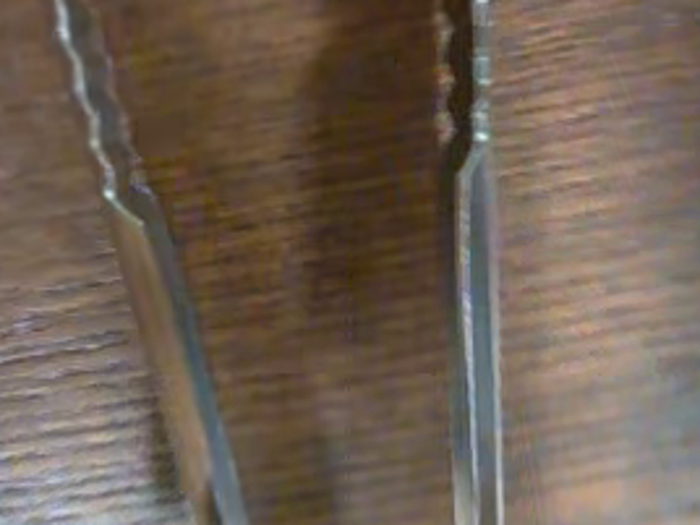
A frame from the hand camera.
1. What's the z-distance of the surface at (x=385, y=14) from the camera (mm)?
91 mm
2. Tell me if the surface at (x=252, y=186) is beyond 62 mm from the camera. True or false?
true
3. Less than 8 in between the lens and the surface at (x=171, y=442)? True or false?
true
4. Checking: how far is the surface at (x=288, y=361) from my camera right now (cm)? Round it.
10 cm
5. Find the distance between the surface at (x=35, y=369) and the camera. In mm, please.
102 mm
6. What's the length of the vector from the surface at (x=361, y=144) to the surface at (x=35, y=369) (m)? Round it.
0.05 m
